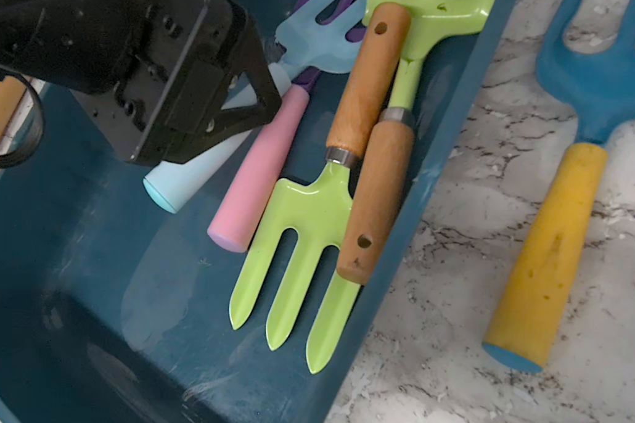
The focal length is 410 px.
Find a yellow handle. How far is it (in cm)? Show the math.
Location: (524, 325)
Endpoints: (509, 367), (588, 143)
Size in the image = √((588 − 509)² + (367 − 143)²) = 238 px
Actual size ≈ 10.3 cm
Depth = focal length × actual size / size in the image = 410 × 10.3 / 238 = 17.7 cm
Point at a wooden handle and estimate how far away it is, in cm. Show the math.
Location: (376, 61)
Endpoints: (345, 149), (397, 4)
Size in the image = √((397 − 345)² + (149 − 4)²) = 154 px
Actual size ≈ 7.9 cm
Depth = focal length × actual size / size in the image = 410 × 7.9 / 154 = 21.0 cm
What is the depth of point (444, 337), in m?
0.208
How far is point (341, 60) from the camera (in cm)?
24.4
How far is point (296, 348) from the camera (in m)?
0.231
